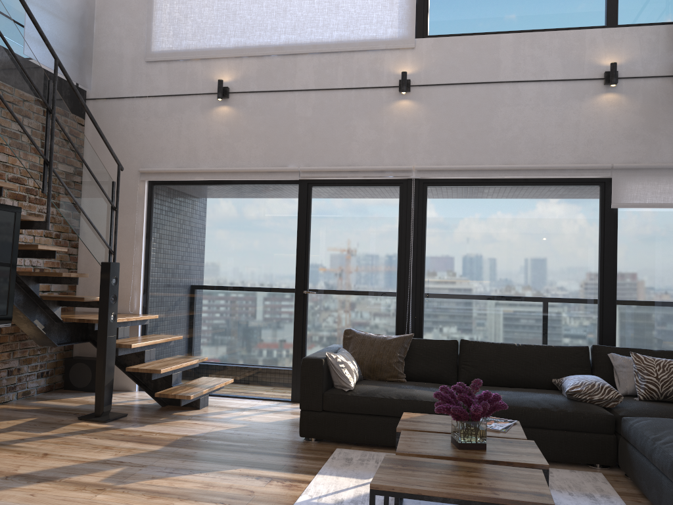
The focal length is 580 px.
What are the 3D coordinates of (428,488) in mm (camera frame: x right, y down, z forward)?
(337, 831, 2130)

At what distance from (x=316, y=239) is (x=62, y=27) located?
306 cm

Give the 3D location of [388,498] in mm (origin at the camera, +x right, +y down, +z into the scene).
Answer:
(223, 1026, 2522)

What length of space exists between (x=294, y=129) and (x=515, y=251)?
2273 millimetres

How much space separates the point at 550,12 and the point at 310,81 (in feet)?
7.12

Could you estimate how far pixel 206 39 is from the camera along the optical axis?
5605 millimetres

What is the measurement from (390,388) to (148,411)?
6.81 ft

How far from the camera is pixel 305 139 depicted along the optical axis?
5364mm

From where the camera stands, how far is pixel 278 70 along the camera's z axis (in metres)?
5.45

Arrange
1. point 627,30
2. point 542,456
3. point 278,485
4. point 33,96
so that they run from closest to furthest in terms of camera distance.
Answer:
point 542,456 < point 278,485 < point 33,96 < point 627,30

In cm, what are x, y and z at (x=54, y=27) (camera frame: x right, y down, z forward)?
(-256, -212, 529)

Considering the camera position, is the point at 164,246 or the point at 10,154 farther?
the point at 164,246

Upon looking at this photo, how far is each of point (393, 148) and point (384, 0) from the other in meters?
1.35

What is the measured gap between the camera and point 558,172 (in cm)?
488

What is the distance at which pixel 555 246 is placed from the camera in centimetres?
495

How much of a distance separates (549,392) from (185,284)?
11.1ft

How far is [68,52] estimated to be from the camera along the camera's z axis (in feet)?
18.0

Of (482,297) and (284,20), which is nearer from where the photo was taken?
(482,297)

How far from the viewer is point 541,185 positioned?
16.3ft

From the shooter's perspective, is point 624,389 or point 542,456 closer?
point 542,456

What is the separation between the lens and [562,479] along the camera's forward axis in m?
3.38

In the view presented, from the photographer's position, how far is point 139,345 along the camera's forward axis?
15.7ft

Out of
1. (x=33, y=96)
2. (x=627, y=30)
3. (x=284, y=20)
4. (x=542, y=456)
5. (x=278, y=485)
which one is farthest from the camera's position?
(x=284, y=20)
